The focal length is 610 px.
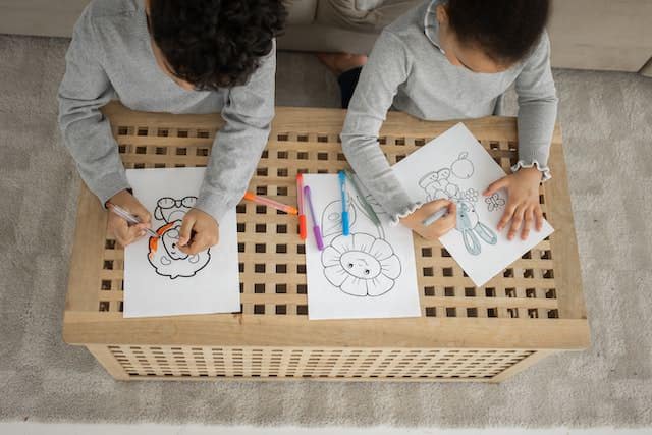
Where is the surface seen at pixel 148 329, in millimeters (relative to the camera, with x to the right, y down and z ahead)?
(-236, 148, 812)

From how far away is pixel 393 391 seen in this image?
49.4 inches

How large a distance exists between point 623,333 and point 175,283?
102cm

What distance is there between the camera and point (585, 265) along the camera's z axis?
139 centimetres

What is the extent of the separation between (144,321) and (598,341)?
3.27ft

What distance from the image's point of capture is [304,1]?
4.17 ft

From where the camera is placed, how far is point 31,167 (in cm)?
136

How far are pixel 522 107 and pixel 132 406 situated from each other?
91cm

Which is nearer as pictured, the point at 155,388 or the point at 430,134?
the point at 430,134

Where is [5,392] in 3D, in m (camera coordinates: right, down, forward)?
(-0.63, 0.34, 1.20)

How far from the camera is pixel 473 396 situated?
127cm

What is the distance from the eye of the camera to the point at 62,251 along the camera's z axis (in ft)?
4.26

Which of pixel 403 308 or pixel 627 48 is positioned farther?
pixel 627 48

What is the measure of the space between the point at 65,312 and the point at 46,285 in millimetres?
519

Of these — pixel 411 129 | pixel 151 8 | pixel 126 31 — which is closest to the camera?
pixel 151 8

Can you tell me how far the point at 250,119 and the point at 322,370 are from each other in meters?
0.52

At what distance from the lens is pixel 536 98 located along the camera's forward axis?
993 millimetres

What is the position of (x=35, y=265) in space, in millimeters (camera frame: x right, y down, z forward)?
(-610, 100, 1284)

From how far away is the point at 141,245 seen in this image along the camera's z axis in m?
0.85

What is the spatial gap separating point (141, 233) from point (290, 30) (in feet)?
2.34

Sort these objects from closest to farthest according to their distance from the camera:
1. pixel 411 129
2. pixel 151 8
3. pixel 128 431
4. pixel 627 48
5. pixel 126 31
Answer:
pixel 151 8 < pixel 126 31 < pixel 411 129 < pixel 128 431 < pixel 627 48

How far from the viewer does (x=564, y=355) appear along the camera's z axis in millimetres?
1317

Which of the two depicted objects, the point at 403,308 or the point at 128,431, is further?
the point at 128,431
